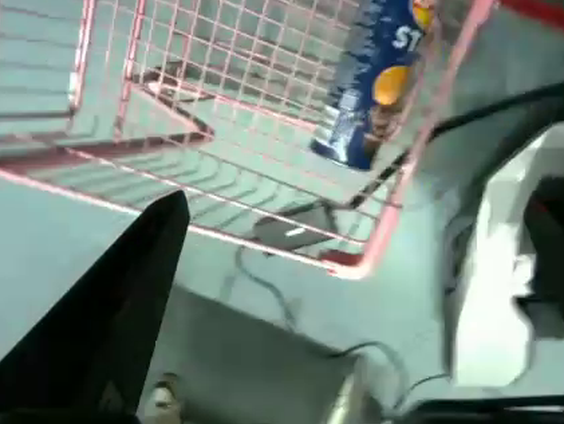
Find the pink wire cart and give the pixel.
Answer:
(233, 124)

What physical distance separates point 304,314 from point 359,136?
951 mm

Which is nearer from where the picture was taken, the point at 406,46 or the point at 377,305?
the point at 406,46

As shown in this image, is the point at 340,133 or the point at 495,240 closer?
the point at 340,133

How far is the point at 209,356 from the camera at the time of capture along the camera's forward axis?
4.668 ft

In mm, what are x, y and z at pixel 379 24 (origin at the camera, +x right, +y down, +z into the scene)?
(87, -164, 373)

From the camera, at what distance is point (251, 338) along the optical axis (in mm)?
1361

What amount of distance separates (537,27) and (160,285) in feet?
3.121

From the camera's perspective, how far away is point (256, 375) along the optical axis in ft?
4.627

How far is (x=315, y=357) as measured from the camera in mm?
1332

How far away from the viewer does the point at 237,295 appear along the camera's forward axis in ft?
4.311

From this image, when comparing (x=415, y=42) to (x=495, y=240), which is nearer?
(x=415, y=42)

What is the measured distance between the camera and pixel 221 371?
56.50 inches

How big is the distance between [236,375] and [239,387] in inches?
2.02

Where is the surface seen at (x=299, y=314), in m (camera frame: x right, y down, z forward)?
(0.057, 0.304, 1.287)

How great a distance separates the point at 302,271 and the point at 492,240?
54.2 cm

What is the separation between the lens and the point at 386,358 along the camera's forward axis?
1.272 m

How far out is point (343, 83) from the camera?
0.399 metres
